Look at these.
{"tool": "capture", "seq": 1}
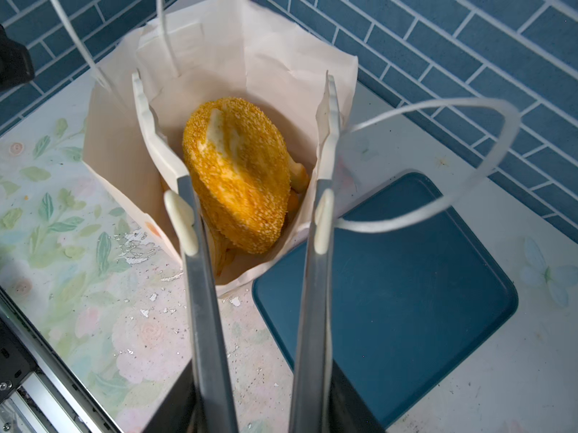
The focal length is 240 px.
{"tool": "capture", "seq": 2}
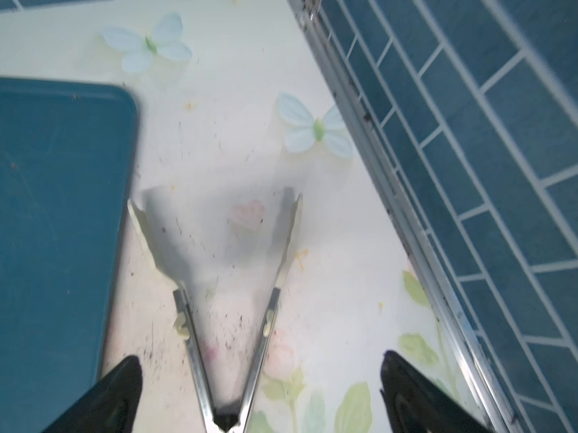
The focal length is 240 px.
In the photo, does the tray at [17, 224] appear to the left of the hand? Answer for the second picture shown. yes
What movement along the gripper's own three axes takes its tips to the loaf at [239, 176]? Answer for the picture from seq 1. left 1.1 cm, up 3.7 cm and forward 11.8 cm
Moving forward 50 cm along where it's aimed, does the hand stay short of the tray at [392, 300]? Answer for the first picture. no
